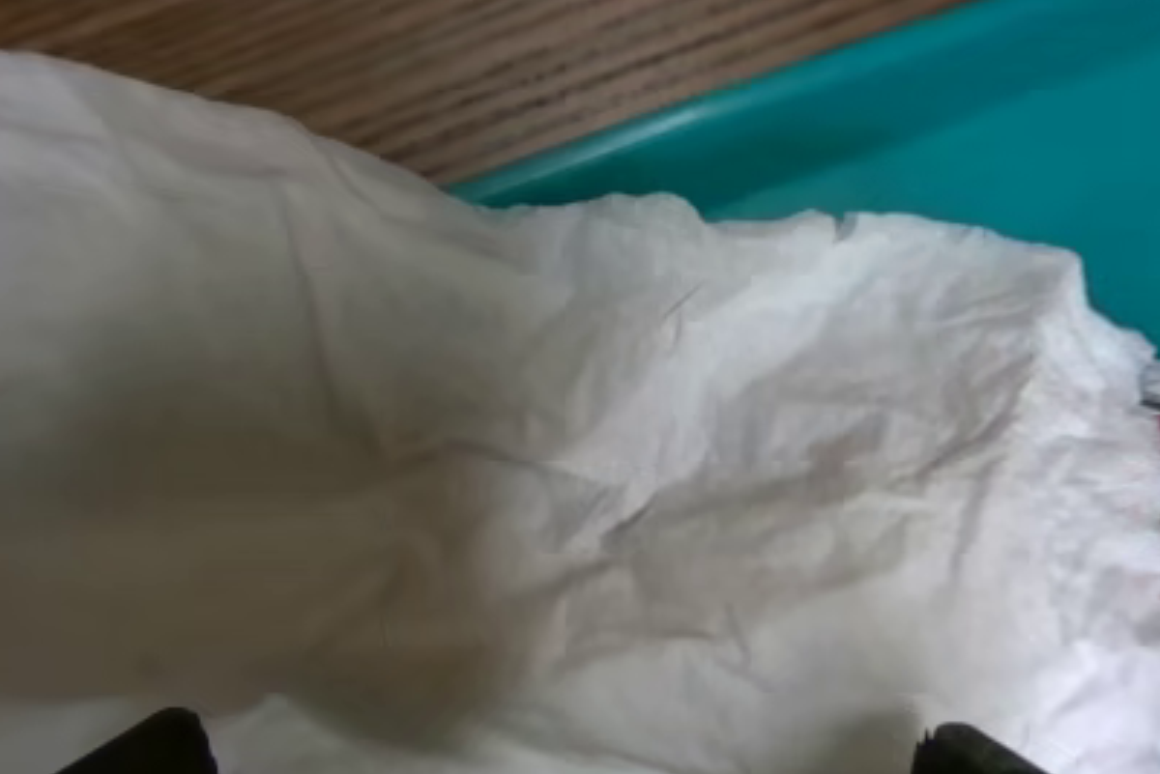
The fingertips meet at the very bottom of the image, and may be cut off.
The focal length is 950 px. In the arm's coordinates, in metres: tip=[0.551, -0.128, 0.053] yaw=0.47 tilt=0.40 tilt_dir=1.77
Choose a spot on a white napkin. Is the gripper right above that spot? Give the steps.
White napkin: pixel (595, 502)
Where the gripper would land: (543, 695)
Gap right in the image ~ 0.006 m
Gap up in the image ~ 0.024 m
Image right, in the arm's axes = (cos(yaw), sin(yaw)) = (cos(0.47), sin(0.47)) = (0.892, 0.453)
Image up, in the arm's axes = (-sin(yaw), cos(yaw)) = (-0.453, 0.892)
Move = gap right * image right + gap up * image up = 0.006 * (0.892, 0.453) + 0.024 * (-0.453, 0.892) = (-0.006, 0.024) m
Goal = tip + move = (0.551, -0.128) + (-0.006, 0.024) = (0.545, -0.104) m
Length of the move = sqrt((-0.006)**2 + 0.024**2) = 0.025 m
Lined up (within 0.02 m)? 0.025 >= 0.02, so no
